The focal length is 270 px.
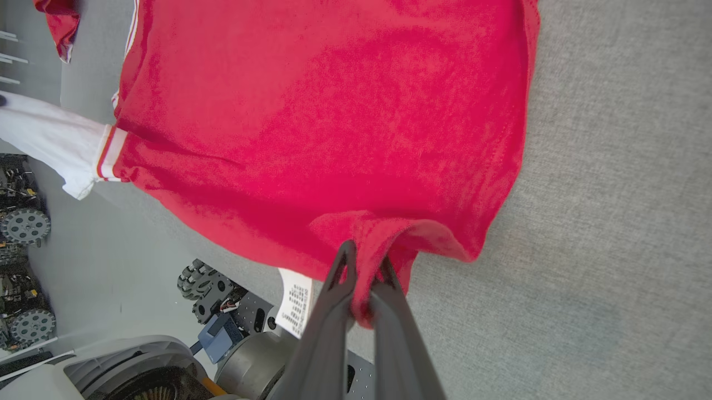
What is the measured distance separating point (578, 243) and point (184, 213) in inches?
11.01

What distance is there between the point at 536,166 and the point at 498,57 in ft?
0.214

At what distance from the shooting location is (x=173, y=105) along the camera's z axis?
247mm

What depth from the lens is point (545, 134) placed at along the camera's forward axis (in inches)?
6.08

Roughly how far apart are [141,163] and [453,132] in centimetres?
26.2

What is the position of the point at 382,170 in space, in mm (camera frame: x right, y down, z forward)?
(18, -35, 182)

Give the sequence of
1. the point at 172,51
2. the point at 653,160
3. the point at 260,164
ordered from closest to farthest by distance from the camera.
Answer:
the point at 653,160
the point at 260,164
the point at 172,51

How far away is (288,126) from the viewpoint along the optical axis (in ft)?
0.673

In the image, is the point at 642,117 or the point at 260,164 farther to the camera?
the point at 260,164

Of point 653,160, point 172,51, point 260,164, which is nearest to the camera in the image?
point 653,160

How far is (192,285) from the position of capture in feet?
2.163

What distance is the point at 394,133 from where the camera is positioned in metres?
0.177

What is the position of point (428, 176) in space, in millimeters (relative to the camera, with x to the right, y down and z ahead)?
(44, -29, 169)

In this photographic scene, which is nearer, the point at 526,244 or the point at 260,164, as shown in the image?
the point at 526,244

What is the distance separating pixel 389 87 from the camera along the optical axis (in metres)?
0.174

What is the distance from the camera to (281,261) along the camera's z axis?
0.198 meters

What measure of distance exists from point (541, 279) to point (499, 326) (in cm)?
3.8

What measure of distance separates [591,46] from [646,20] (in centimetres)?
2.9

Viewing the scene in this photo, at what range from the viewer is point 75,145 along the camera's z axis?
0.233 meters

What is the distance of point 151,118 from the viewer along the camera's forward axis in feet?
0.842

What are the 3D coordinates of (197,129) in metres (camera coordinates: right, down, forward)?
(-0.140, -0.083, 0.238)

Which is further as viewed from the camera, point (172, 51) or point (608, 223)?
point (172, 51)

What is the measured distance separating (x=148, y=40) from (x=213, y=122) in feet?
0.398
